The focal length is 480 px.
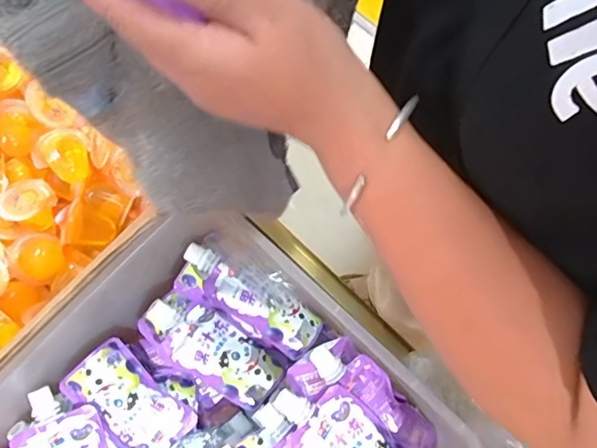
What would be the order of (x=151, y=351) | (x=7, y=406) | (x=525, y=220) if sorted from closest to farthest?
(x=525, y=220) → (x=7, y=406) → (x=151, y=351)

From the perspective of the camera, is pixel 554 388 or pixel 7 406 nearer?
pixel 554 388

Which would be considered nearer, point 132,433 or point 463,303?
point 463,303

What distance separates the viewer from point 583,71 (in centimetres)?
15.7

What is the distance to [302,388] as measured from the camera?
39.3cm

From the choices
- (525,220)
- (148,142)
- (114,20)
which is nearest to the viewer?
(114,20)

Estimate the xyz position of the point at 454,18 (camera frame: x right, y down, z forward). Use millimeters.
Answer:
(72, -95, 223)

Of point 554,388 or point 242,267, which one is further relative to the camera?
point 242,267

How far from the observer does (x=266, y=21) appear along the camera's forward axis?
192 mm

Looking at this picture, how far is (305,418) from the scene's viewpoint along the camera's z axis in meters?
0.361

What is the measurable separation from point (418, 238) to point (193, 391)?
292 millimetres

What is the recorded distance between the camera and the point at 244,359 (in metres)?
0.415

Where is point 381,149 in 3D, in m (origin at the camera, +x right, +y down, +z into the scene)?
(0.037, -0.033, 0.213)

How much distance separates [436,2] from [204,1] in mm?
114

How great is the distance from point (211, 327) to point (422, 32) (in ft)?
0.944

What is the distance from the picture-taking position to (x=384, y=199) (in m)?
0.216

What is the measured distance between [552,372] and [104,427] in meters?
0.351

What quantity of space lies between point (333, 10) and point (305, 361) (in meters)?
0.266

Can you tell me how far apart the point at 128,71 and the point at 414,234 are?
0.555 ft

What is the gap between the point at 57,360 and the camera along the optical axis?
402mm

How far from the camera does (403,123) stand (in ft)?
0.712

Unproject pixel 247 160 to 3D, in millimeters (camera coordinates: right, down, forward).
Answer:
(-32, -40, 310)

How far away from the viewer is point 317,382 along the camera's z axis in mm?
388
